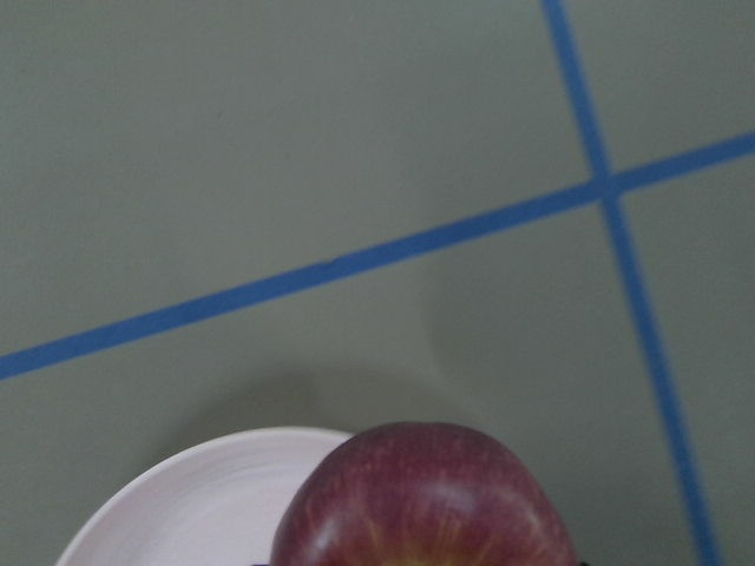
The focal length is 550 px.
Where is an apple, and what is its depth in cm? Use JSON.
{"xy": [409, 494], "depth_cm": 14.1}
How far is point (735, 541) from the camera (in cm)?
26.7
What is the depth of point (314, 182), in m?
0.263
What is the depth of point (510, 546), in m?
0.138
